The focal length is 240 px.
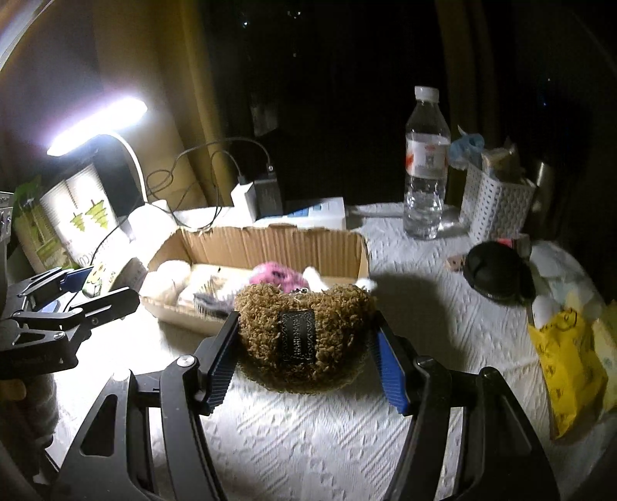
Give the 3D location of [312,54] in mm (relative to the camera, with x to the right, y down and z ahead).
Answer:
(16, -467, 420)

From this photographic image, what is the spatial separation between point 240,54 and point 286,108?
7.45 inches

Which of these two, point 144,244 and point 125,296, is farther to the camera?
point 144,244

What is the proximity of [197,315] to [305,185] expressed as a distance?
50.1 centimetres

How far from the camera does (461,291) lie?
0.251 m

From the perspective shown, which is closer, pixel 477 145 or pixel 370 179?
pixel 477 145

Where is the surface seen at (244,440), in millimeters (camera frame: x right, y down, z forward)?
(-54, 168, 156)

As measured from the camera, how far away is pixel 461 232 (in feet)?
1.113

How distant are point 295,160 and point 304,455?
0.604 m

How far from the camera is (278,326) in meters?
0.100

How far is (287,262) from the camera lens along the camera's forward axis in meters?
0.301

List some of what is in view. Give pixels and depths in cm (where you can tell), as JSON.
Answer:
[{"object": "water bottle", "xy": [426, 162]}, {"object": "brown fuzzy pouch", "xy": [305, 335], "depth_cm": 9.7}, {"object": "white basket", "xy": [498, 208], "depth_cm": 25.5}, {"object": "box", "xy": [270, 243], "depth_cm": 29.0}, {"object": "black lid", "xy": [494, 276], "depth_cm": 21.5}, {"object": "pink plush", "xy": [278, 276], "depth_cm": 20.6}]

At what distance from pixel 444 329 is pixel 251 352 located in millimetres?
219

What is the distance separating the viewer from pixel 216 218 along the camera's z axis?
0.455 metres

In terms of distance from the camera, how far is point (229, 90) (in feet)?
1.495

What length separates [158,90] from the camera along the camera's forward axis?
375 mm

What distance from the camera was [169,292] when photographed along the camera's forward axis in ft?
0.798

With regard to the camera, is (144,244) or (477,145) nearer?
(477,145)
